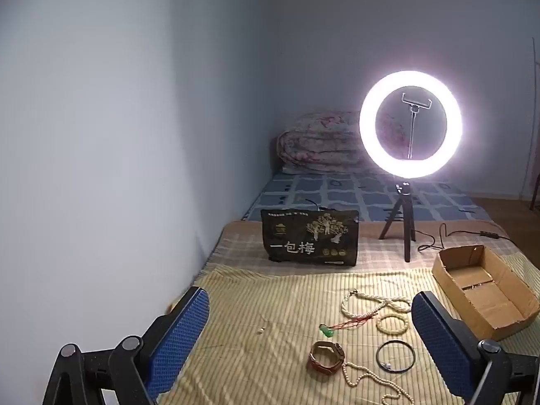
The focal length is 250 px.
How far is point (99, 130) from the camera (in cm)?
28.1
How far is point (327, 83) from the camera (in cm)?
157.3
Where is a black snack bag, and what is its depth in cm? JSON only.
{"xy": [310, 243], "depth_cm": 62.1}
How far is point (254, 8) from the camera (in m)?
0.89
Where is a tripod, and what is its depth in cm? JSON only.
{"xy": [410, 133], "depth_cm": 54.3}
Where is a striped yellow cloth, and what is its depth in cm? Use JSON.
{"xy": [245, 404], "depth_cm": 30.9}
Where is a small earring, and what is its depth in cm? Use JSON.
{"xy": [260, 331], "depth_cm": 44.4}
